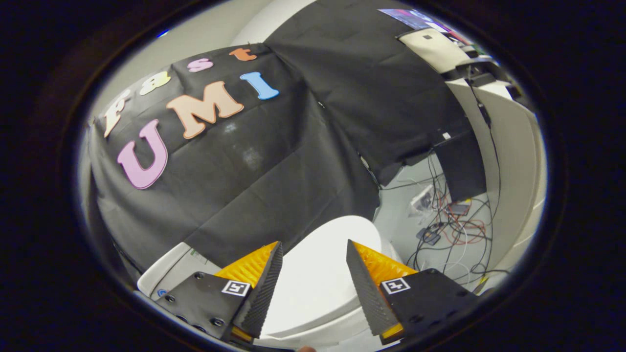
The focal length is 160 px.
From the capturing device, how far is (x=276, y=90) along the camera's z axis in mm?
882

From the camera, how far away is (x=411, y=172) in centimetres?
102.7

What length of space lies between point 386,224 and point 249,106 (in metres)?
1.099

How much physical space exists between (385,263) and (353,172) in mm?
944

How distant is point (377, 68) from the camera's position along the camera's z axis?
0.745 meters

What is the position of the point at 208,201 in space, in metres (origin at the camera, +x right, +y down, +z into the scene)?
(-0.456, 0.090, 0.560)

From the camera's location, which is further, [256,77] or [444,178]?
[256,77]

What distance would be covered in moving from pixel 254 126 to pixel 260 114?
10.8 centimetres

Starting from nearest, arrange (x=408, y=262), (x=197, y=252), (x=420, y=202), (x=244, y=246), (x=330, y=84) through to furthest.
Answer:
(x=197, y=252) < (x=408, y=262) < (x=244, y=246) < (x=420, y=202) < (x=330, y=84)

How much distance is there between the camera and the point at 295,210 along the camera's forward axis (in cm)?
77.4

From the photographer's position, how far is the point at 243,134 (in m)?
0.712

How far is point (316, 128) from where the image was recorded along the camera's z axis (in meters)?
0.997

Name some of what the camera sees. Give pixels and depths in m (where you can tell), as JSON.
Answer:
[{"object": "pale panel", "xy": [508, 162]}, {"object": "toilet tank", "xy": [168, 274]}, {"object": "floor", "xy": [396, 205], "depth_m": 0.912}, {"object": "black cloth wall", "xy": [293, 162], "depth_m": 0.844}, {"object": "toilet lid", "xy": [325, 274]}]

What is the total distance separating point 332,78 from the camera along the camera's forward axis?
0.930 meters

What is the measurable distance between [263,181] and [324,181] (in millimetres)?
349

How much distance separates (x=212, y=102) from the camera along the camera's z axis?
62.5cm

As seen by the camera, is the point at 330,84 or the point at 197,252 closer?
the point at 197,252

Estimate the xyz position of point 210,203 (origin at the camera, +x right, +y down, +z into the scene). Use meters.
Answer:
(-0.448, 0.102, 0.562)
